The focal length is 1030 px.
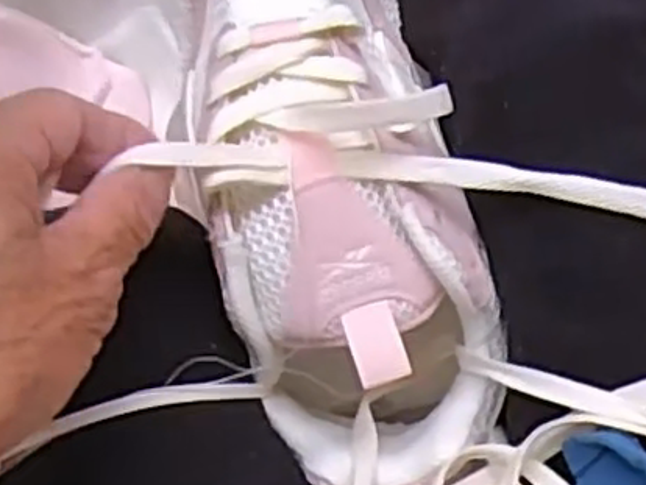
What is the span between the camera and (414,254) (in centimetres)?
31.1

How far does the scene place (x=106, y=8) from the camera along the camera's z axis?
0.505 meters

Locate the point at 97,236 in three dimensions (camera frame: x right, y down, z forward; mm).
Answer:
(-55, -1, 254)

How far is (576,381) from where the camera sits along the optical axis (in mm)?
307

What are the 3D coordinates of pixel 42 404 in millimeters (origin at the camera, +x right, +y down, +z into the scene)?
(-62, 36, 232)

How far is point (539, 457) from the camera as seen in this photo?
313mm

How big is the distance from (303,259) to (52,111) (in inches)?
3.35

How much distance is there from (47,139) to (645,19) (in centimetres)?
19.2

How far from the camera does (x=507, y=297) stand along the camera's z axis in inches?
12.95

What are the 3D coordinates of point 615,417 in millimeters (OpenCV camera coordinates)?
(86, 51, 297)

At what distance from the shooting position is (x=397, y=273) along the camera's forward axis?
309 mm

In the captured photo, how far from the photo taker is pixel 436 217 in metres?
0.314

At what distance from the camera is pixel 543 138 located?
312 millimetres

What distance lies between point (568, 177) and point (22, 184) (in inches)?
6.17

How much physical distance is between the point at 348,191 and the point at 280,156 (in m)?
0.023

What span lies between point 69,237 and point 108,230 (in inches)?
0.47

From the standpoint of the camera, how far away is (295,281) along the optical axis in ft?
1.015
